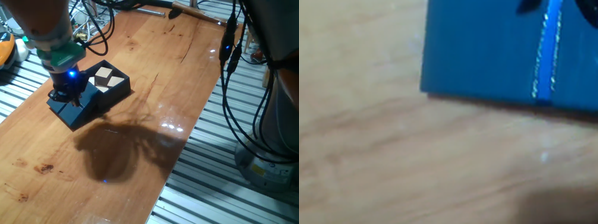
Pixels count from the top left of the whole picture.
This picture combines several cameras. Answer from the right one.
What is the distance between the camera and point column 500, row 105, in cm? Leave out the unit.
33.6
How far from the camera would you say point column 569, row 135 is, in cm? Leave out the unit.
33.2
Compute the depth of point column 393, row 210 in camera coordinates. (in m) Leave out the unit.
0.343
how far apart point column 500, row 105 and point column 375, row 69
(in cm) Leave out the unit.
6.5
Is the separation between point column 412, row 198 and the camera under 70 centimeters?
Yes
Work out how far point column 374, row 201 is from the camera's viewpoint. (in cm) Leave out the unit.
34.4
